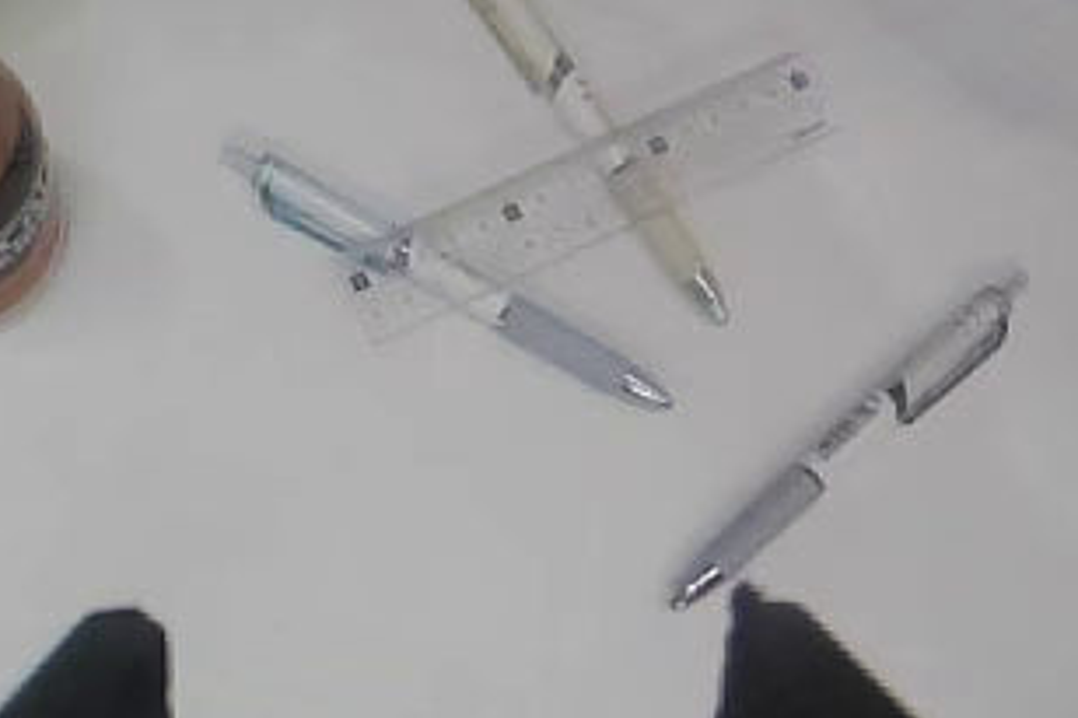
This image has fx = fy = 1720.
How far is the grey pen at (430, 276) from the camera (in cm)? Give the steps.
True size ≈ 14.8 cm
Edges: (224, 158), (661, 408)
Size in the image = sqrt((661 - 224)^2 + (408 - 158)^2) = 503 px
Depth = focal length * true size / size in the image = 1720 * 14.8 / 503 = 50.6 cm
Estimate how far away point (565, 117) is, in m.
0.52
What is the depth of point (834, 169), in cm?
52.7
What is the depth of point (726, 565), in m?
0.48
